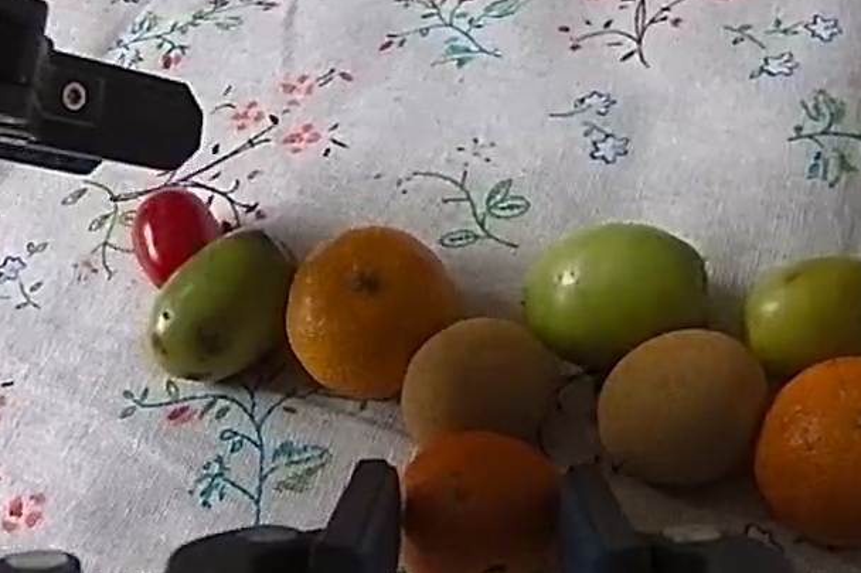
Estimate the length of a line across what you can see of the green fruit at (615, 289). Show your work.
Actual size ≈ 3.6 cm
Edge pixels: (528, 327), (699, 253)
Apparent size = √((699 - 528)² + (327 - 253)²) = 186 px
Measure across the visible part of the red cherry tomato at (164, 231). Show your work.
Actual size ≈ 2.0 cm
Edge pixels: (136, 256), (201, 200)
Apparent size = √((201 - 136)² + (256 - 200)²) = 86 px
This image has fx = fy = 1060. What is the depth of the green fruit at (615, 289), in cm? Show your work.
Distance = focal length · actual size / apparent size = 1060 · 3.6 / 186 = 20.5 cm
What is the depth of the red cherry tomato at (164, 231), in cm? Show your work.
Distance = focal length · actual size / apparent size = 1060 · 2.0 / 86 = 24.7 cm
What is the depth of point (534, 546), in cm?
14.5
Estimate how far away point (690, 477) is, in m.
0.179
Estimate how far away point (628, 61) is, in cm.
26.2
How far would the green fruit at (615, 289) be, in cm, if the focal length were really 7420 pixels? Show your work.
Distance = focal length · actual size / apparent size = 7420 · 3.6 / 186 = 143.6 cm
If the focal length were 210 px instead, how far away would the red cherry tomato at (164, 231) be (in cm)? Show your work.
Distance = focal length · actual size / apparent size = 210 · 2.0 / 86 = 4.9 cm
